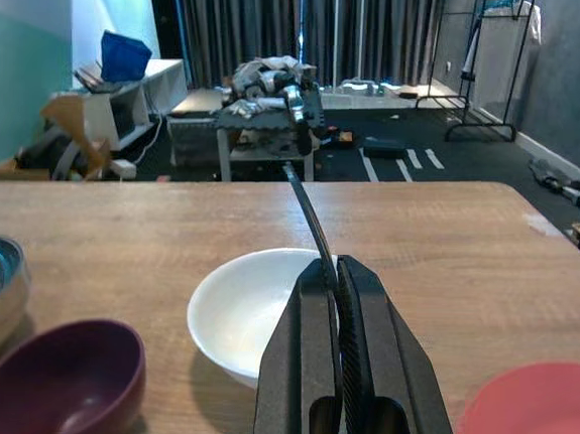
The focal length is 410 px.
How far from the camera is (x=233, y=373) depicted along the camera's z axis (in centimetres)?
26.1

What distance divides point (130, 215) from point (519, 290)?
48.3 centimetres

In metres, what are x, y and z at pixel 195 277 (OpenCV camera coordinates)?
(-0.101, 0.065, 0.434)

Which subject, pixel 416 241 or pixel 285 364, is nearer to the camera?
pixel 285 364

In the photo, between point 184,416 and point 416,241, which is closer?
point 184,416

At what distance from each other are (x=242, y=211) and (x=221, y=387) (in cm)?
29.4

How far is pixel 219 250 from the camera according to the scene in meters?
0.48

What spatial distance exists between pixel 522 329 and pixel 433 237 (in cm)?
16.3

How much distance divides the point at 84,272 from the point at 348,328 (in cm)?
43.8

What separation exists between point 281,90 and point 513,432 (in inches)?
75.99

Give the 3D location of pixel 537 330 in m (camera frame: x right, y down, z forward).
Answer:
(0.216, 0.100, 0.354)

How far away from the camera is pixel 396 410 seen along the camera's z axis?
6.5 centimetres

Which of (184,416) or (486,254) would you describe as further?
(486,254)

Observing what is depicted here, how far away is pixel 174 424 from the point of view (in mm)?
280

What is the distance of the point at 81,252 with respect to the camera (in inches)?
19.05

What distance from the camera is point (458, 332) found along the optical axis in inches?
13.88

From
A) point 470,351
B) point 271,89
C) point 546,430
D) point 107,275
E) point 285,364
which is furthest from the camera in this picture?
point 271,89

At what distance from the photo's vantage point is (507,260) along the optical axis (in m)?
0.45

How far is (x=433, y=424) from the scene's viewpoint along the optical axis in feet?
0.21

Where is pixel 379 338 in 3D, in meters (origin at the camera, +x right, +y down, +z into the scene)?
(0.016, 0.022, 0.074)

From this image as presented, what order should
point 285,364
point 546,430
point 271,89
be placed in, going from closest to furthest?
point 285,364, point 546,430, point 271,89

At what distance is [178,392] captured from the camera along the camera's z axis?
0.30 metres

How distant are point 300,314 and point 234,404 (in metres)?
0.25
